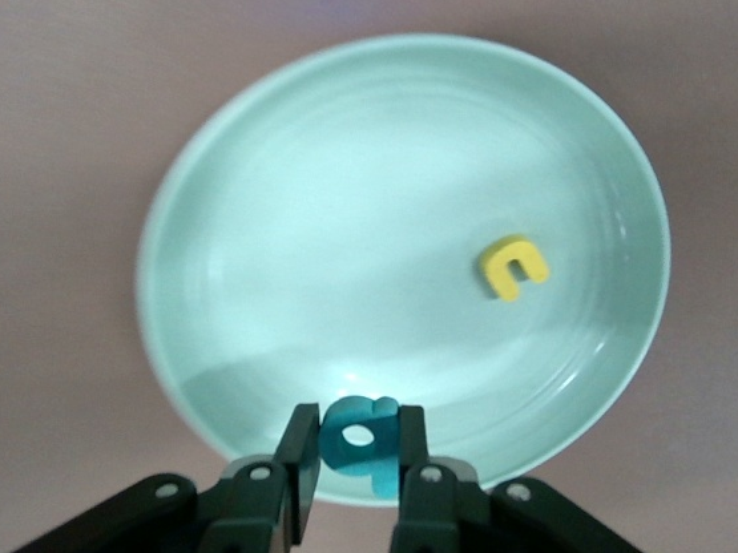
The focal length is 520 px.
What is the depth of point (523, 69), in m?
0.166
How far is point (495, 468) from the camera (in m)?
0.238
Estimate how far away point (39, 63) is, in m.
0.171
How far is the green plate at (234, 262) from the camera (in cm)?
19.0
